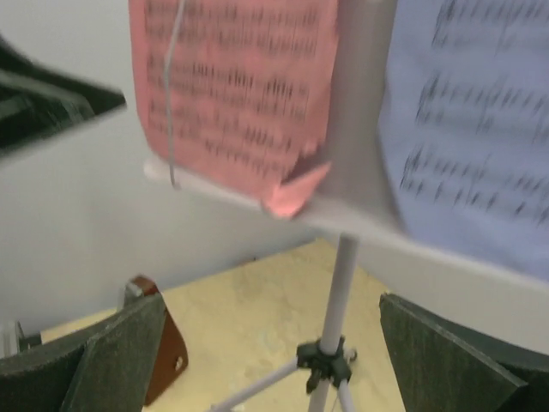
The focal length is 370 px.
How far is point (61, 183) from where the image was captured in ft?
2.089

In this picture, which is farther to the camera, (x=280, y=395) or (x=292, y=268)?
(x=292, y=268)

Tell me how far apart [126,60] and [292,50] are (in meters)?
0.474

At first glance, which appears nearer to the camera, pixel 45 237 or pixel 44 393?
pixel 44 393

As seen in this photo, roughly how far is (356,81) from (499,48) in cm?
8.3

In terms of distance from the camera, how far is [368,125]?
246mm

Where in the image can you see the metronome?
(168, 348)

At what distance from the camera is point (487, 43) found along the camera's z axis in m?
0.193

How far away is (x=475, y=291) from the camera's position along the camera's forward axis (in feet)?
2.325

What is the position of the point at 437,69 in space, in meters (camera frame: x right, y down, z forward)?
(0.092, -0.077, 0.209)

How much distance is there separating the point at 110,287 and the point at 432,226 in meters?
0.725

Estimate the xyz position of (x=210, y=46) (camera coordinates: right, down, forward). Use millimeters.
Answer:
(-48, -120, 281)

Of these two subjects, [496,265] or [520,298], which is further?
[520,298]

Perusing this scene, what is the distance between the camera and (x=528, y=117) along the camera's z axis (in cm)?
18.7

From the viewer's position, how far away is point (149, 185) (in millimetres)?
732

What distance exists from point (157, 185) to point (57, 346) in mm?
682

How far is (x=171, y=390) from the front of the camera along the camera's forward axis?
61.5cm

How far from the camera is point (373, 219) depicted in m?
0.247

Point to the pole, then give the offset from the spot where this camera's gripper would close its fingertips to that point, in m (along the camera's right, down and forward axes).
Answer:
(336, 292), offset (0.061, 0.046, 0.213)
